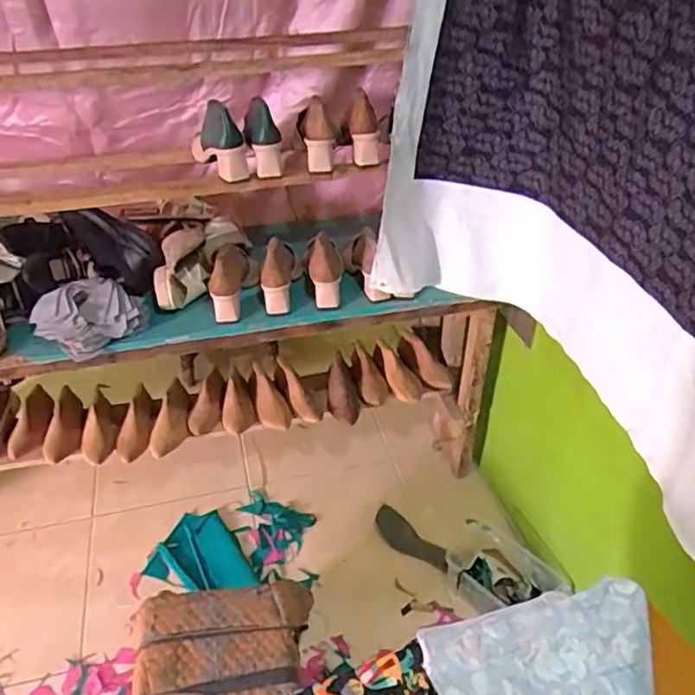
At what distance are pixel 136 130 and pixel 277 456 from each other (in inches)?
37.45

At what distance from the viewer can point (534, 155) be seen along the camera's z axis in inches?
48.09

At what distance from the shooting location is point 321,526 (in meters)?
1.64

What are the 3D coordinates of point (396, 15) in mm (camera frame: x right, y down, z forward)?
(107, -727, 1386)

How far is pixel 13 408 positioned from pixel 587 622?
156.2 centimetres

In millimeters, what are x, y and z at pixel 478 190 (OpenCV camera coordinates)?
(265, -318, 1283)

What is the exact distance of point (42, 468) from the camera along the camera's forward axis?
1.72 meters

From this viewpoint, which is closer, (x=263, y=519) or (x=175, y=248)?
(x=175, y=248)

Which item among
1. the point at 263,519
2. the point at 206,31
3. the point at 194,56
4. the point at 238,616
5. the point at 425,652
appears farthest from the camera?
the point at 263,519

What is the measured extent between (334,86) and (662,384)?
0.97 m

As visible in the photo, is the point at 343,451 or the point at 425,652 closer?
the point at 425,652

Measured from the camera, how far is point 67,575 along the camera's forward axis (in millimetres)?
1517

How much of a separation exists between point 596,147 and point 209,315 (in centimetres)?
76.5

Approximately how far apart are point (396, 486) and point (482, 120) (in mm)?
964

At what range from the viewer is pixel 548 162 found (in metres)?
1.21

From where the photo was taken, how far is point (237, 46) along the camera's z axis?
4.338 feet

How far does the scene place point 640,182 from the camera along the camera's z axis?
0.94 m

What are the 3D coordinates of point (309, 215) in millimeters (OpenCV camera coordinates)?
(-100, -350, 1682)

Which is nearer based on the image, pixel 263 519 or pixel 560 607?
pixel 560 607

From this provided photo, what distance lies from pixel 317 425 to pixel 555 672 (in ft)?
4.41

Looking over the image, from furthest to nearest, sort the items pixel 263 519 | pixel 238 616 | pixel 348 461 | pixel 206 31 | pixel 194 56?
pixel 348 461, pixel 263 519, pixel 206 31, pixel 194 56, pixel 238 616

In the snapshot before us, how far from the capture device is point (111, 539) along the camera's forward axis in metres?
1.61

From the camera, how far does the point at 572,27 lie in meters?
1.08
